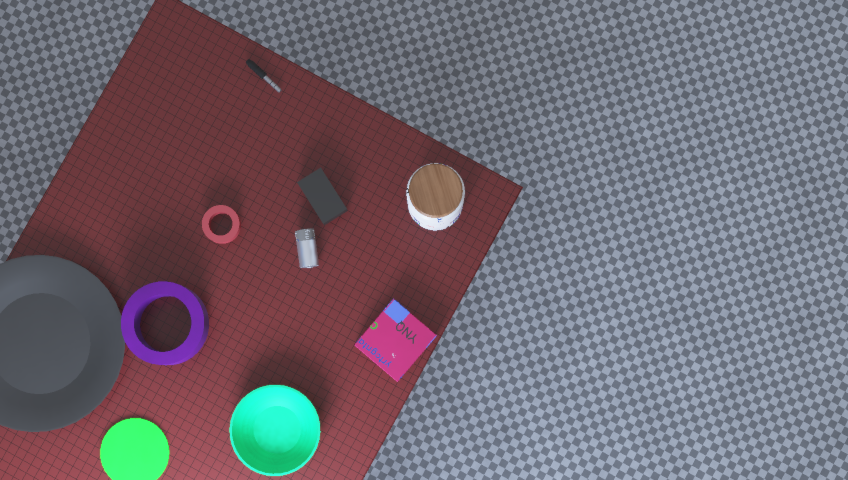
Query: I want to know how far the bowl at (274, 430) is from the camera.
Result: Somewhere near 2.19 metres.
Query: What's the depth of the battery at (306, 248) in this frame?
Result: 2.19 metres from the camera.
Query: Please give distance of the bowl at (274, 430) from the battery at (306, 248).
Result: About 0.25 metres.
